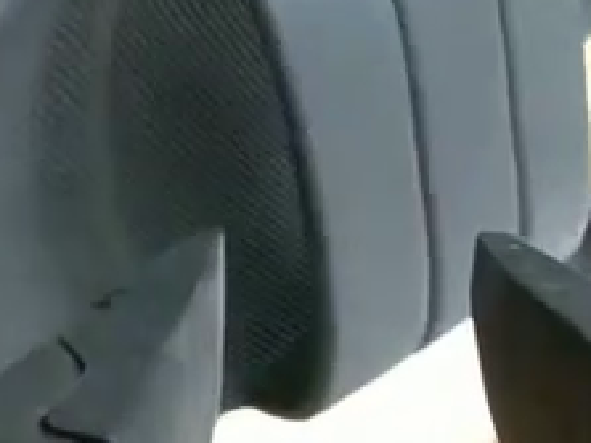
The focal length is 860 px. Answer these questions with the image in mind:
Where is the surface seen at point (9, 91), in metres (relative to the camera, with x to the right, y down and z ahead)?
(-0.040, -0.018, 0.117)

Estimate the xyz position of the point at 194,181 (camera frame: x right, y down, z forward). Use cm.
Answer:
(-1.6, -0.6, 13.5)

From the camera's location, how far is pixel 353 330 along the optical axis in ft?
0.46

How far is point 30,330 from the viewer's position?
0.419ft

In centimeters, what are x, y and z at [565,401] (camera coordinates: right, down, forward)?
(2.5, 1.6, 8.1)

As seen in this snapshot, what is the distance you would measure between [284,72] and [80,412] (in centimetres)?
7.3

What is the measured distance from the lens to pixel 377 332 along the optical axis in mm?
146

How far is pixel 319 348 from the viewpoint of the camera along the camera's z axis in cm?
14.0

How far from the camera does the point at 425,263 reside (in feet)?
0.50

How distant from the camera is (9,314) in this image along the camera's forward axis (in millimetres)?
124

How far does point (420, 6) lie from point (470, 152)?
0.099ft

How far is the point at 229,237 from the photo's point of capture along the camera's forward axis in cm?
13.7

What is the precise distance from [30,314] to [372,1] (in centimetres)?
7.1

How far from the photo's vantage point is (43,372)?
70mm

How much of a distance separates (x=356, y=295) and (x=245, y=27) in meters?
0.05

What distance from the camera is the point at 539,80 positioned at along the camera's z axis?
172 mm
